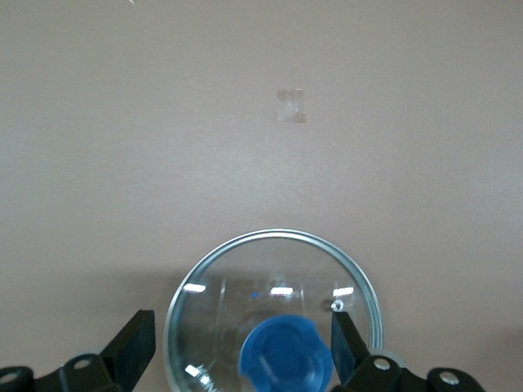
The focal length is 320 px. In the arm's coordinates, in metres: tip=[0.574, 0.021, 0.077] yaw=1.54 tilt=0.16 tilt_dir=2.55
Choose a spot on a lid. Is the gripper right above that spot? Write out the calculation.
Lid: at (245, 269)
Where the gripper would land: (241, 283)
Offset right in the picture ≈ 0.003 m
Offset up in the picture ≈ 0.011 m
Picture right, in the arm's axes = (cos(yaw), sin(yaw)) = (cos(1.54), sin(1.54)) = (0.031, 1.000)
Picture up, in the arm's axes = (-sin(yaw), cos(yaw)) = (-1.000, 0.031)
Move = offset right · picture right + offset up · picture up = 0.003 · (0.031, 1.000) + 0.011 · (-1.000, 0.031) = (-0.011, 0.003) m
Target = tip + move = (0.574, 0.021) + (-0.011, 0.003) = (0.563, 0.024) m
Length of the move = √((-0.011)² + 0.003²) = 0.011 m
Lined up (within 0.02 m)? 0.011 < 0.02, so yes
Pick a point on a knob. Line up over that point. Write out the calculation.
Knob: at (286, 360)
Where the gripper would land: (241, 283)
Offset right in the picture ≈ 0.026 m
Offset up in the picture ≈ -0.038 m
Picture right, in the arm's axes = (cos(yaw), sin(yaw)) = (cos(1.54), sin(1.54)) = (0.031, 1.000)
Picture up, in the arm's axes = (-sin(yaw), cos(yaw)) = (-1.000, 0.031)
Move = offset right · picture right + offset up · picture up = 0.026 · (0.031, 1.000) + (-0.038) · (-1.000, 0.031) = (0.039, 0.025) m
Target = tip + move = (0.574, 0.021) + (0.039, 0.025) = (0.613, 0.046) m
Length of the move = √(0.039² + 0.025²) = 0.046 m
Already lined up (within 0.02 m)? 0.046 ≥ 0.02, so no
